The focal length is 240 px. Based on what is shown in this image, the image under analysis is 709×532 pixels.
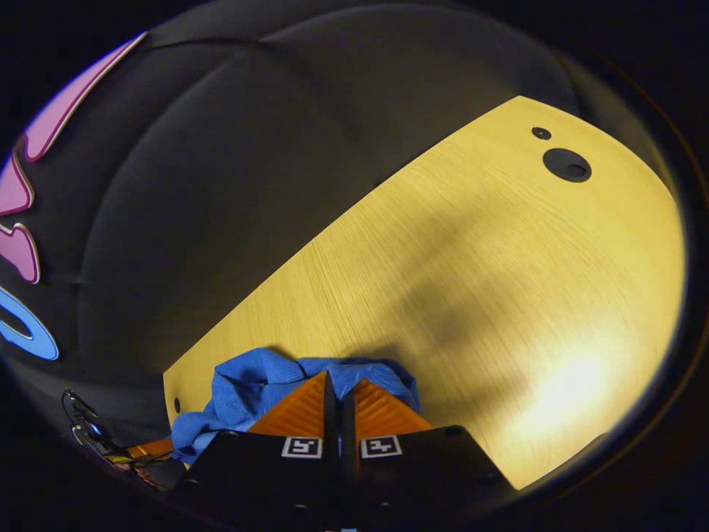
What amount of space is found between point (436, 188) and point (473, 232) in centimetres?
7.1

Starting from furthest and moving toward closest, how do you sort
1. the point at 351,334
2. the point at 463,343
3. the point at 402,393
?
the point at 351,334 → the point at 463,343 → the point at 402,393

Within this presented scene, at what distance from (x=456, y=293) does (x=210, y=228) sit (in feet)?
0.778

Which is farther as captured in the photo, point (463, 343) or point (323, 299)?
point (323, 299)

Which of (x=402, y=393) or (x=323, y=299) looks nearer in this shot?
(x=402, y=393)

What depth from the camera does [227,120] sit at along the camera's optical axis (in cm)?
12.5

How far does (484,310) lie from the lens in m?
0.150

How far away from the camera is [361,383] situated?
11.4 centimetres

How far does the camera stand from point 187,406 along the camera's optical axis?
11.79 inches

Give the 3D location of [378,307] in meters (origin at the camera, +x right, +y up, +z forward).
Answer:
(0.021, -0.041, 0.200)

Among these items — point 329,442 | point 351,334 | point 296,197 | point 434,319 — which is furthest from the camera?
point 296,197

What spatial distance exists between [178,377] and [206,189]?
0.481m

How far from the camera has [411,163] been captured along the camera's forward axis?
253mm

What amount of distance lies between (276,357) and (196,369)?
269 mm

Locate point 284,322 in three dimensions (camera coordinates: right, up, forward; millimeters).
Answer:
(-79, -73, 253)

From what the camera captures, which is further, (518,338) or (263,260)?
(263,260)

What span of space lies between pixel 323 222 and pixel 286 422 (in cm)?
24.3

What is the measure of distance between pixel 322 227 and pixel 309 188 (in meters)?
0.067

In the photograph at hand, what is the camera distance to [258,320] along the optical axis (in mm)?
280

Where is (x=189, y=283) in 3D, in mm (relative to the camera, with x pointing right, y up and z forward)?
(-212, -24, 250)

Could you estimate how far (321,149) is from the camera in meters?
0.193

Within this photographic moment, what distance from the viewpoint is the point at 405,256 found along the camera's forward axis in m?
0.209

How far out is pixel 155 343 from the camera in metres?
0.313
